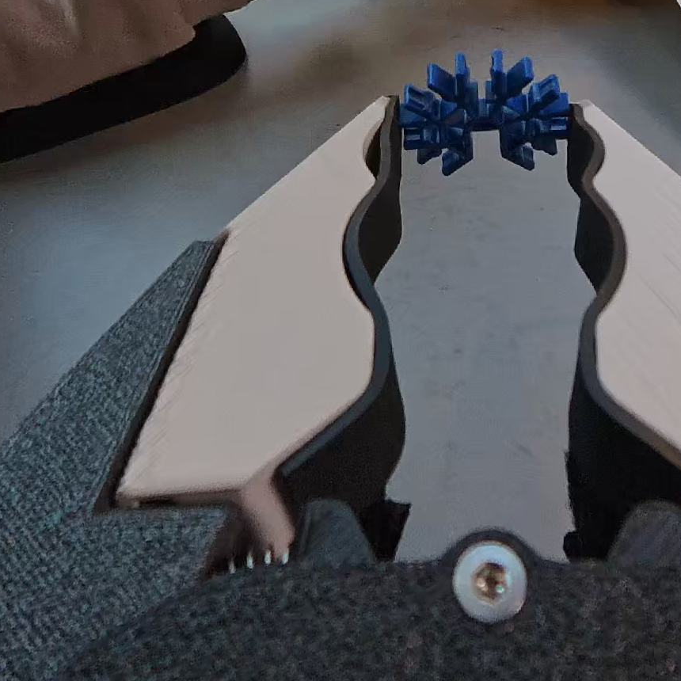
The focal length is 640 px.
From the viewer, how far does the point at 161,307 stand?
92 mm

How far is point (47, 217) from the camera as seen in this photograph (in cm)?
36.0

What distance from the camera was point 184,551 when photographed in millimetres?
69

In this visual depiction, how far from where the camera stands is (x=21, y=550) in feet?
0.24

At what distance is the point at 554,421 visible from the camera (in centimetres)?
21.1

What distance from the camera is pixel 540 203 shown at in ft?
0.89
